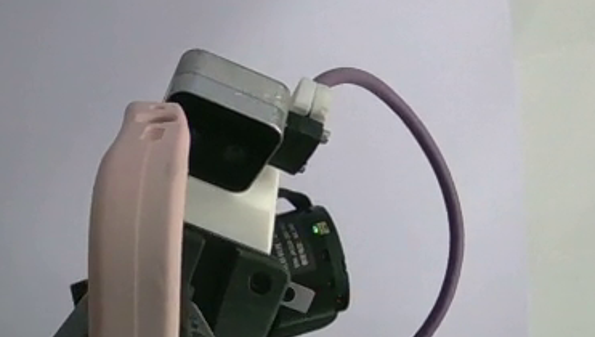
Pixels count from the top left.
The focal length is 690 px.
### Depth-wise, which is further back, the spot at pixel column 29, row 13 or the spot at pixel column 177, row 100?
the spot at pixel column 29, row 13

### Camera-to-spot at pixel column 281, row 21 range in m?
approx. 0.856 m

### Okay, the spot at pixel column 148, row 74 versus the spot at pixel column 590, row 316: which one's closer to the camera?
the spot at pixel column 148, row 74

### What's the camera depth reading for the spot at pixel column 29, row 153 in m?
approx. 0.778 m

